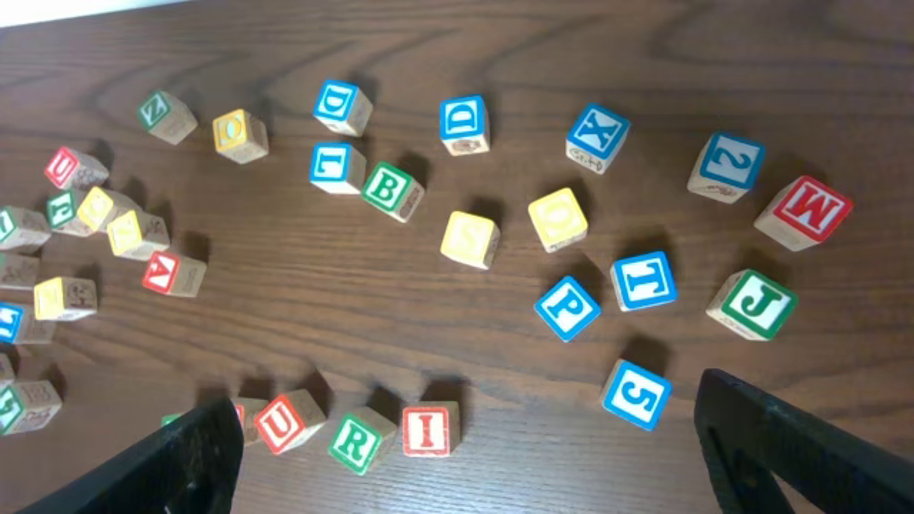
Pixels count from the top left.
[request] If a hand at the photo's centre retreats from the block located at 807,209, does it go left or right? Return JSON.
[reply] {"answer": "left"}
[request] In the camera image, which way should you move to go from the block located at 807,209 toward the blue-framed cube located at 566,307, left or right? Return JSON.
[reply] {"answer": "left"}
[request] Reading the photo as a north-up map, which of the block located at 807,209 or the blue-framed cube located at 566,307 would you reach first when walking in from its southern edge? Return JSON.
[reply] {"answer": "the blue-framed cube"}
